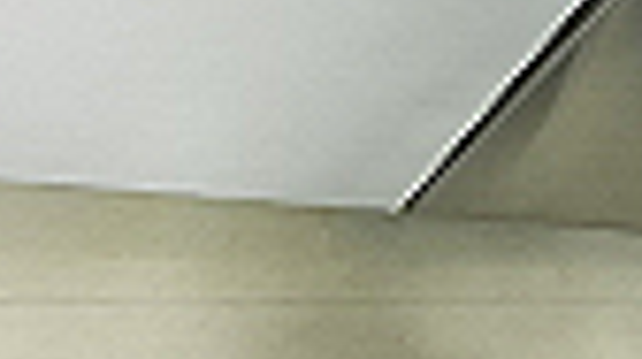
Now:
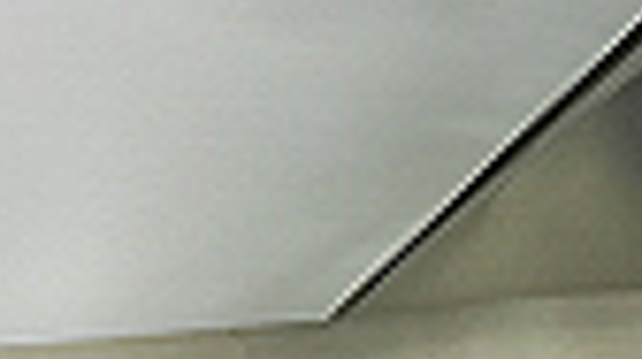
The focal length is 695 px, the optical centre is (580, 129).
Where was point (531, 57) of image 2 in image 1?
out of view
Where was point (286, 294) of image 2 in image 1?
[365, 177]
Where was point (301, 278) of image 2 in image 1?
[378, 163]
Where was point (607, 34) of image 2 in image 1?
out of view
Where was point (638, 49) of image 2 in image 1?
out of view
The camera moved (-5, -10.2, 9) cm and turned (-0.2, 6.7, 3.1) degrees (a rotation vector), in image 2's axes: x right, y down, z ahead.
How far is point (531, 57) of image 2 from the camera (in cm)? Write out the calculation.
Match in image 1: out of view, so can't triangulate
Estimated depth ~ 46.6 cm
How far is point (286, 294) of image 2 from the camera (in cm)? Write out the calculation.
Match in image 1: (365, 177)
Lens distortion: small
Corrected for the turn = (365, 177) rotated by (0.2, -6.7, -3.1) degrees = (275, 191)
Disparity in y = 191 - 294 = -103 px
Pixels from centre = 191 - 129 = 62 px
Depth = (focal length * move down - pixels from centre * move ahead) / disparity = (695 * (-10.2) - 62 * 9) / (-103) = (-7089 - 558) / (-103) = -7647 / (-103) = 74.2 cm
